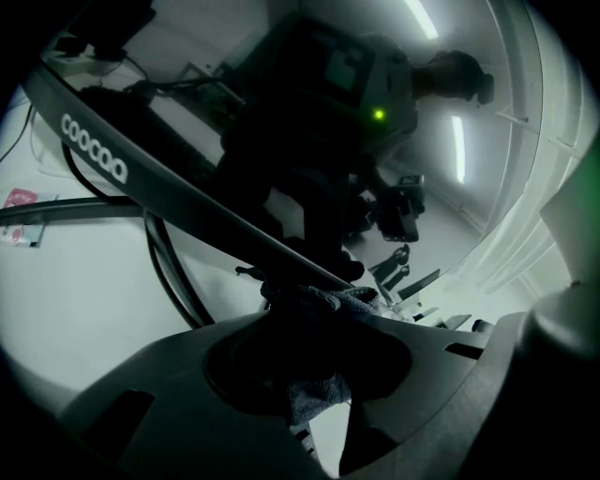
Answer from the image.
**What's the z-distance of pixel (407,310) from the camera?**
~73.6 centimeters

